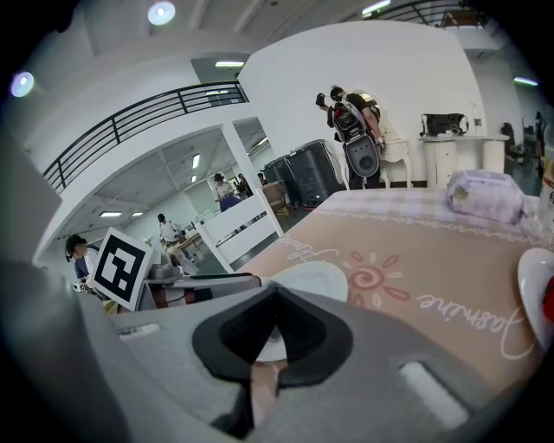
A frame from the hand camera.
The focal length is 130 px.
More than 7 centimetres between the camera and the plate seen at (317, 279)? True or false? true
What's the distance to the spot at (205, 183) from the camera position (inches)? approx. 165 inches
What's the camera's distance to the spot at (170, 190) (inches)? approx. 140 inches
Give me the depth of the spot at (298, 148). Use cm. approx. 177 centimetres
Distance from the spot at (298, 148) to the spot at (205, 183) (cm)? approx. 376 centimetres
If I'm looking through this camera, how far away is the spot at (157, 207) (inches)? approx. 132 inches
